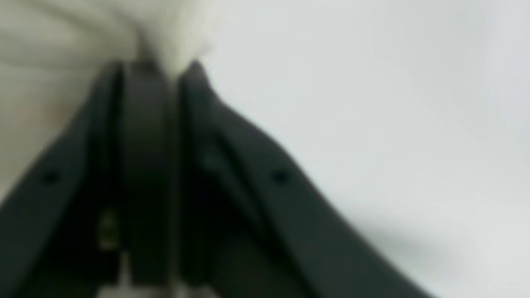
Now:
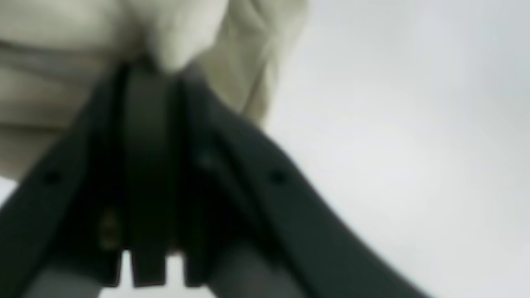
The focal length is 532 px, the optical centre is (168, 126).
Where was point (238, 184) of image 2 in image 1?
on the gripper
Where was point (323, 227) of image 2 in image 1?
on the gripper
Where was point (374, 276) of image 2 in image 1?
on the gripper
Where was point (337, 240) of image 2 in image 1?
on the gripper
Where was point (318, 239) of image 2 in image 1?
on the gripper
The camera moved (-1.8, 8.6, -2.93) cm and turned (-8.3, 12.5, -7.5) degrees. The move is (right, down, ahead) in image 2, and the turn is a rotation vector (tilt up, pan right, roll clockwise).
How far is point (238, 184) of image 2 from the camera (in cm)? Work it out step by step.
In image 1: it moves with the camera, so can't triangulate
Estimated depth ≈ 8.6 cm
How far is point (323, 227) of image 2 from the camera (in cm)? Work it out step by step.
In image 1: it moves with the camera, so can't triangulate
Estimated depth ≈ 7.3 cm
